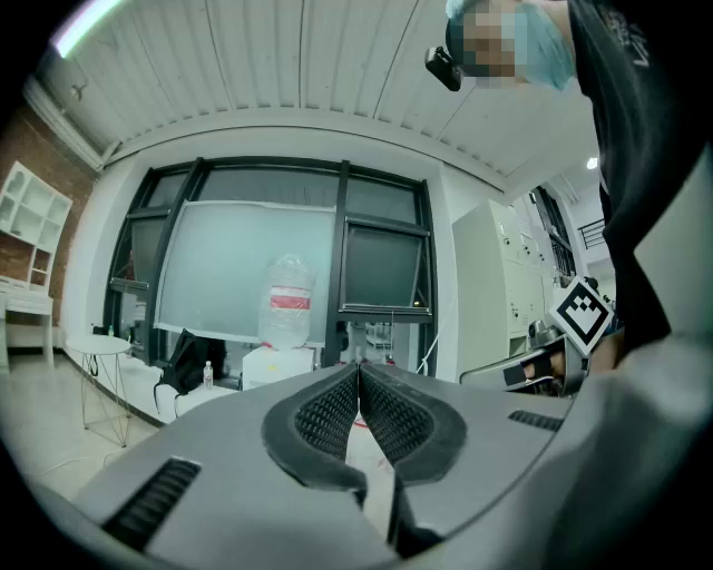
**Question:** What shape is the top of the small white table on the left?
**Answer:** The table's top is round.

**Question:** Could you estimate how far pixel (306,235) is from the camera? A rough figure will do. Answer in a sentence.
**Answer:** It's 1.5 m away.

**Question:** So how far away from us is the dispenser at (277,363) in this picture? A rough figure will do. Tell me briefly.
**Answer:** Roughly 0.7 m.

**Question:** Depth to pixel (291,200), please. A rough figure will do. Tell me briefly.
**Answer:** Close to 1.6 m.

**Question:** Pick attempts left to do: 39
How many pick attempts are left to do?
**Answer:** There are 39 pick attempts left to do.

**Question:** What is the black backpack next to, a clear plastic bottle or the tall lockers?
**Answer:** A clear plastic bottle

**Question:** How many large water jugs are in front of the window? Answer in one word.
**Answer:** One

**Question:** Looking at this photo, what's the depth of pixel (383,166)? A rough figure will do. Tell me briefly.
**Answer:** Roughly 1.7 m from the viewpoint.

